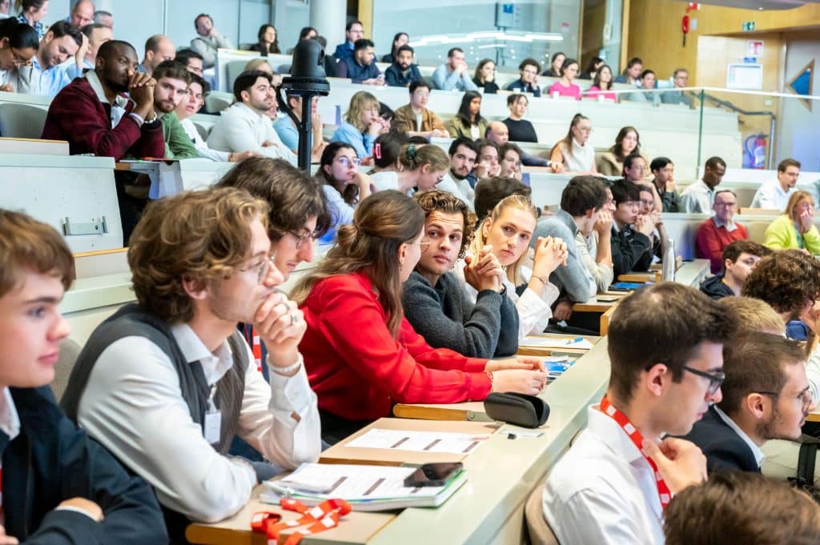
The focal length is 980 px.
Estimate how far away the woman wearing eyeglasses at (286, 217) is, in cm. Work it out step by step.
Opposite edges: (239, 161), (312, 260)
Physical span ≈ 29.5 cm
Apparent span = √((312 − 239)² + (260 − 161)²) = 123 px
Distance = focal length × physical span / apparent span = 980 × 29.5 / 123 = 235.0 cm
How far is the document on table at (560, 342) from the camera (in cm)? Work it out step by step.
Opposite edges: (519, 341), (591, 342)
Physical span ≈ 26.6 cm
Apparent span = √((591 − 519)² + (342 − 341)²) = 72 px
Distance = focal length × physical span / apparent span = 980 × 26.6 / 72 = 362.1 cm
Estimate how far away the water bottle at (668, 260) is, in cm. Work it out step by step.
Opposite edges: (670, 238), (668, 281)
Physical span ≈ 24.1 cm
Apparent span = √((670 − 668)² + (281 − 238)²) = 43 px
Distance = focal length × physical span / apparent span = 980 × 24.1 / 43 = 549.3 cm
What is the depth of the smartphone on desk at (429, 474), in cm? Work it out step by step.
Opposite edges: (408, 475), (460, 473)
Physical span ≈ 9.2 cm
Apparent span = √((460 − 408)² + (475 − 473)²) = 52 px
Distance = focal length × physical span / apparent span = 980 × 9.2 / 52 = 173.4 cm
